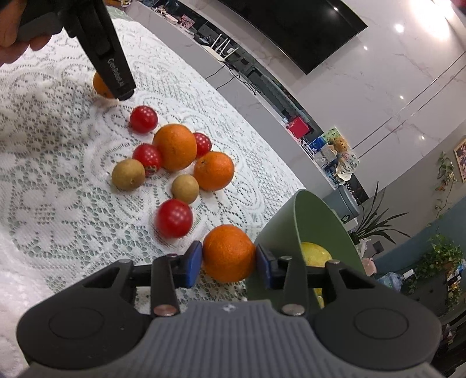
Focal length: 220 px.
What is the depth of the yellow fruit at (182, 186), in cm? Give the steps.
Real span: about 2.6 cm
Opposite edges: (173, 182), (198, 194)
Span in the image = sqrt((198 - 173)^2 + (194 - 182)^2) = 28 px
Distance = focal length * real span / span in the image = 220 * 2.6 / 28 = 20.4 cm
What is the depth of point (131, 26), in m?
0.405
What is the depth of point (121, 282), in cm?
6.8
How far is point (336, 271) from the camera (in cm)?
8.1
